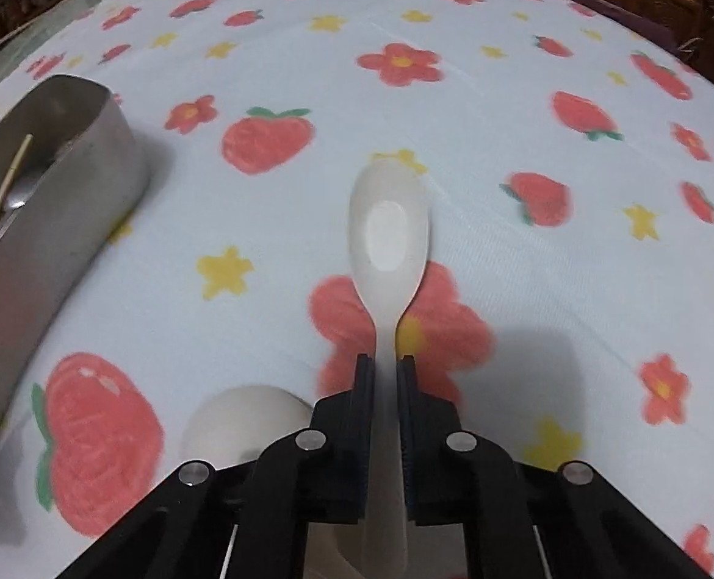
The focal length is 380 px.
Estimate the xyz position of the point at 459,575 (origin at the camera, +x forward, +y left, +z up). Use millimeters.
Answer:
(100, -33, -101)

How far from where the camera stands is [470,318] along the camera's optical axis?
0.461 feet

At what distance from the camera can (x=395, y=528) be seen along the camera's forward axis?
10.3 centimetres

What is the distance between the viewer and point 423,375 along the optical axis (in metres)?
0.132

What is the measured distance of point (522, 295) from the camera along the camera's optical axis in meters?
0.144

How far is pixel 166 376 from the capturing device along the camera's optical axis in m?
0.132

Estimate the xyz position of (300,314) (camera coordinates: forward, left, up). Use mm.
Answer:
(142, 22, -9)

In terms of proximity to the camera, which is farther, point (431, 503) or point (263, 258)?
point (263, 258)

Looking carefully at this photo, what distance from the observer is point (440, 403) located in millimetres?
98

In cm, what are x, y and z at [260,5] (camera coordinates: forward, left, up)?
(26.8, 9.5, 26.1)

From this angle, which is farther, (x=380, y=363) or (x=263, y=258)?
(x=263, y=258)

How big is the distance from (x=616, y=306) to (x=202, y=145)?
0.224 meters

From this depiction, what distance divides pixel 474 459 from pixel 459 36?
288 mm

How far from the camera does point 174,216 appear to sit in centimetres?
16.4

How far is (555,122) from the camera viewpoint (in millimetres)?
191

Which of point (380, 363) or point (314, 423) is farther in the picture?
point (380, 363)

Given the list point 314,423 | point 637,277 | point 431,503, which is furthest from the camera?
point 637,277

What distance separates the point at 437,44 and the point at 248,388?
10.03 inches

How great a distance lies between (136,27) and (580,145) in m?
0.435

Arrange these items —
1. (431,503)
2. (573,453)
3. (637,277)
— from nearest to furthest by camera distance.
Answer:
(431,503) < (573,453) < (637,277)

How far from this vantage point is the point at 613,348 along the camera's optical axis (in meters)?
0.132

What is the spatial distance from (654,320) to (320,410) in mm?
155

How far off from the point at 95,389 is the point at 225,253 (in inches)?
3.34
